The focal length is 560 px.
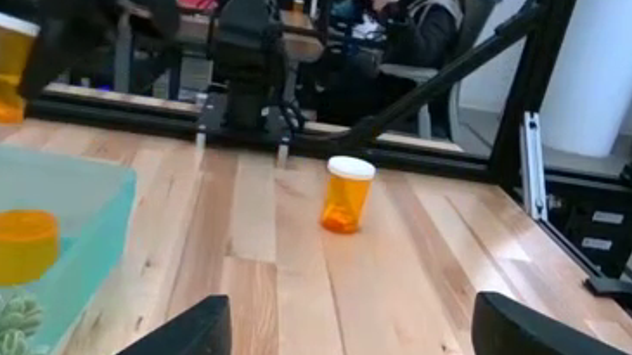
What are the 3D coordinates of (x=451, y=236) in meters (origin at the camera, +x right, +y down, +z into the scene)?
(0.143, 0.063, 0.595)

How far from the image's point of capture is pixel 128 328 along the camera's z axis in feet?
1.163

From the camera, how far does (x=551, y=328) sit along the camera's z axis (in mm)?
85

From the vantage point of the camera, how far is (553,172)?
2.716 ft

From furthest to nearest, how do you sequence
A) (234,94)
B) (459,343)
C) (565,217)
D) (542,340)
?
(565,217), (234,94), (459,343), (542,340)

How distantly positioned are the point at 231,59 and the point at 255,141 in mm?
108

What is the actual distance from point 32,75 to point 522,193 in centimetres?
60.7

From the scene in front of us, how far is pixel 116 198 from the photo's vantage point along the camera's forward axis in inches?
14.83

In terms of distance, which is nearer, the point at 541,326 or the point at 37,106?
the point at 541,326

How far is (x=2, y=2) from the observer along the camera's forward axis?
372mm

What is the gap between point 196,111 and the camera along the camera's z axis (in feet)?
2.630

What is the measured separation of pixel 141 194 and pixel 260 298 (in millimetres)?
202

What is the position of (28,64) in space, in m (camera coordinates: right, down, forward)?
(-0.186, -0.072, 0.365)

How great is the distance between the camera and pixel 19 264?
31.6 centimetres

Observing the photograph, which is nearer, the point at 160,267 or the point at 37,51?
the point at 37,51

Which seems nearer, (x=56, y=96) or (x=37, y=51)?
(x=37, y=51)

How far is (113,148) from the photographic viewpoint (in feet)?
2.155

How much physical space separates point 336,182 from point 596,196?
465 millimetres

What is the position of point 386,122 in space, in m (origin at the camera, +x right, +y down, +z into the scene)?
(0.095, -0.073, 0.768)

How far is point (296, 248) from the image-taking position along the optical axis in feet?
1.650

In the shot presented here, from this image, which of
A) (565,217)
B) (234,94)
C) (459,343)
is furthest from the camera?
(565,217)

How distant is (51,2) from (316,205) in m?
0.330

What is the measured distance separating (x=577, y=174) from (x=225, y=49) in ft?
1.776
